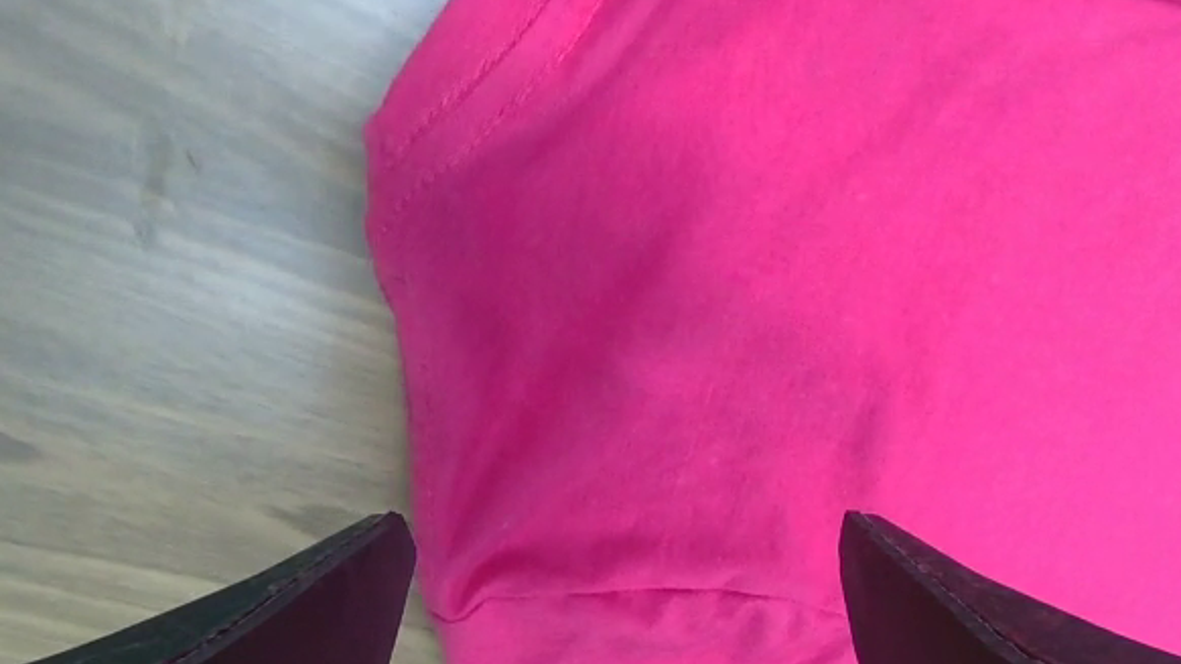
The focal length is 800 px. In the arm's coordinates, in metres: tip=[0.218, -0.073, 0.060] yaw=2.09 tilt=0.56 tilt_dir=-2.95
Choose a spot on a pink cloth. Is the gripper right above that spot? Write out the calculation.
Pink cloth: at (763, 238)
Where the gripper would land: (592, 443)
Offset right in the image ≈ 0.041 m
Offset up in the image ≈ 0.048 m
Image right, in the arm's axes = (cos(yaw), sin(yaw)) = (cos(2.09), sin(2.09)) = (-0.496, 0.868)
Image up, in the arm's axes = (-sin(yaw), cos(yaw)) = (-0.868, -0.496)
Move = offset right * image right + offset up * image up = 0.041 * (-0.496, 0.868) + 0.048 * (-0.868, -0.496) = (-0.062, 0.012) m
New position = tip + move = (0.218, -0.073) + (-0.062, 0.012) = (0.156, -0.061) m
Length of the move = sqrt((-0.062)^2 + 0.012^2) = 0.063 m
Lined up (within 0.02 m)? 0.063 >= 0.02, so no
